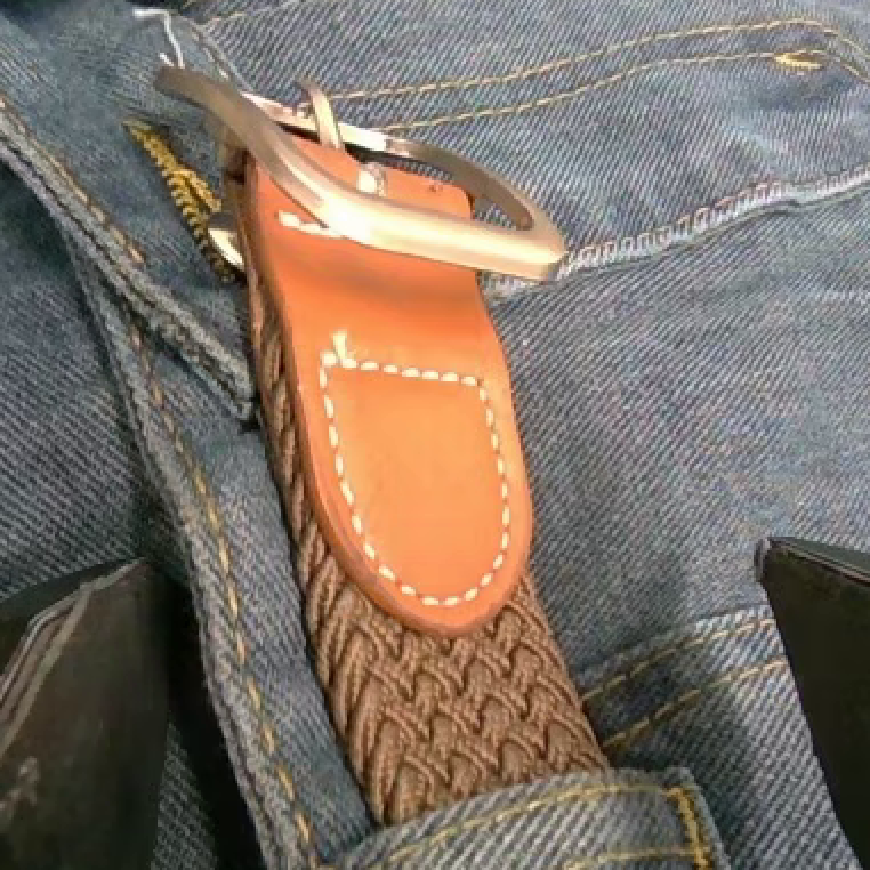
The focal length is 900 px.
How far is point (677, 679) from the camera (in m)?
0.106
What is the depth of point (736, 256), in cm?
14.1
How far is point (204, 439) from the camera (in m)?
0.094
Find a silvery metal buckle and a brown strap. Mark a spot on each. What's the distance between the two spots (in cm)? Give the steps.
Silvery metal buckle: pixel (252, 126), depth ≈ 9.5 cm
Brown strap: pixel (444, 720), depth ≈ 8.5 cm
Difference in the image plane ≈ 6.5 cm
Depth difference = 9.5 - 8.5 = 1.0 cm
Straight-line distance = sqrt(difference in the image plane^2 + depth difference^2) = sqrt(6.5^2 + 1.0^2) = 6.6 cm
